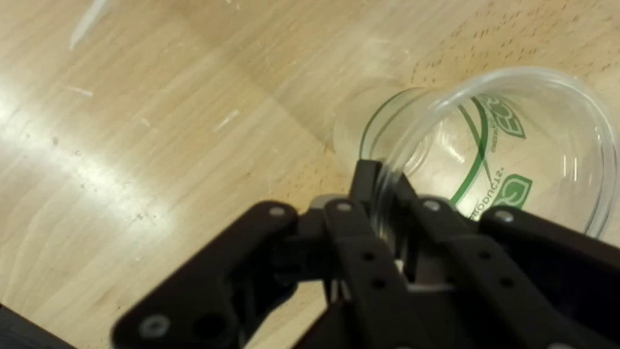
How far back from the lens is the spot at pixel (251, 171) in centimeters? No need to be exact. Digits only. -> 25
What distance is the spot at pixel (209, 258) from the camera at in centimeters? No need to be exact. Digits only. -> 10
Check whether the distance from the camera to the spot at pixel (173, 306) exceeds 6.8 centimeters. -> Yep
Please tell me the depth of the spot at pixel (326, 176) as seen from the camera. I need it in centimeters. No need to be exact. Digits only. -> 26
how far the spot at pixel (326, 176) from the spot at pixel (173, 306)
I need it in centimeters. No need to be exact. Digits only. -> 17
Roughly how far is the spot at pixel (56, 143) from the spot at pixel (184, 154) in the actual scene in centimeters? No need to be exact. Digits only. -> 7
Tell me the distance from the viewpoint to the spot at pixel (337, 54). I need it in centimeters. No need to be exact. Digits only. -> 23
